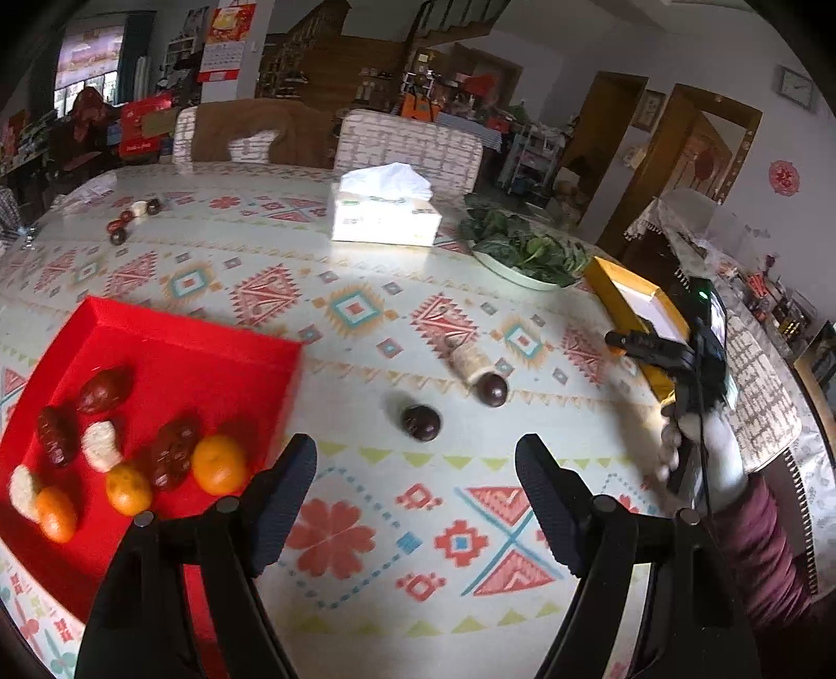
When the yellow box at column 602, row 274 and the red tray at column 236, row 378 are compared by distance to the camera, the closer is the red tray.
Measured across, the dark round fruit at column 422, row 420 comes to 2.8 cm.
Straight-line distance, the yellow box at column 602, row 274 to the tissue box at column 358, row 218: 41.8 cm.
